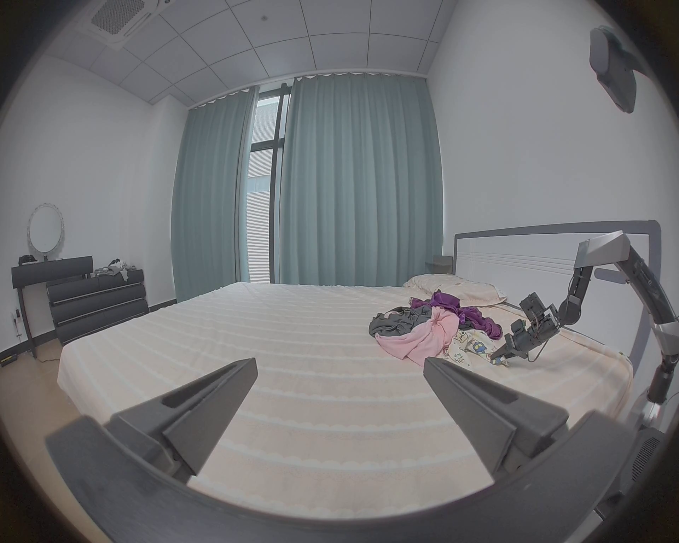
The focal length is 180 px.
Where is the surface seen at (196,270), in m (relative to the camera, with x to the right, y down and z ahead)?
(-1.799, -0.013, 1.958)

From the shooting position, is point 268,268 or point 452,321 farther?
point 268,268

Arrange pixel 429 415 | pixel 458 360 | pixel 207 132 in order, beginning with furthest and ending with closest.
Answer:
pixel 207 132 > pixel 458 360 > pixel 429 415

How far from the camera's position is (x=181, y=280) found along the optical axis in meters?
1.992

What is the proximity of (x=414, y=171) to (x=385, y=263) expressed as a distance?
1.012 meters

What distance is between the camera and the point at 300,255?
6.054 ft

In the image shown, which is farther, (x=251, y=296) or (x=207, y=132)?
(x=207, y=132)

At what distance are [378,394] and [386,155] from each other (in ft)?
6.514

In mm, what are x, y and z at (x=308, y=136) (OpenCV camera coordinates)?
(-326, -1434, 1676)

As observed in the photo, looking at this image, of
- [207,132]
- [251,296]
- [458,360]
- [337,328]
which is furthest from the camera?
[207,132]

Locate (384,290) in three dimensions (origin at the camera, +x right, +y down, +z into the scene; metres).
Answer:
(0.343, 0.144, 1.357)

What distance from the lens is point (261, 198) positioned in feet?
6.220

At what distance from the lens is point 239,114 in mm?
1674

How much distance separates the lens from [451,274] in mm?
1487

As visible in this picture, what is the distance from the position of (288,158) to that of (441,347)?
6.813 feet

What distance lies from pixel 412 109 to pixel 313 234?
1820mm

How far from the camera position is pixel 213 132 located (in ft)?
5.642

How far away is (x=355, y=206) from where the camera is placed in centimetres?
173.2

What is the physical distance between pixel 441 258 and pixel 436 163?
100.8 centimetres

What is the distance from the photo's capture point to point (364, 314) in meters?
0.851

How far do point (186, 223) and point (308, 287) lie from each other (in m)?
1.907

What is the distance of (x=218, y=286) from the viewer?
195.3cm

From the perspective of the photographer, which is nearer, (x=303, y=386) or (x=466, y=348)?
(x=303, y=386)
